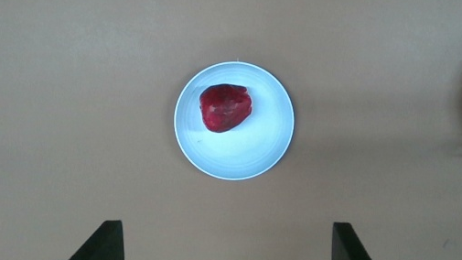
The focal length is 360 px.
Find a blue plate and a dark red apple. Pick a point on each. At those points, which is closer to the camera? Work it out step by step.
Blue plate: pixel (240, 153), depth: about 61.8 cm
Dark red apple: pixel (225, 102), depth: about 53.7 cm
Compare the depths: 53.7 < 61.8
Answer: dark red apple
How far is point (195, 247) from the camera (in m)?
0.641
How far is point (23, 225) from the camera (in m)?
0.623
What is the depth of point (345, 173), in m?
0.635
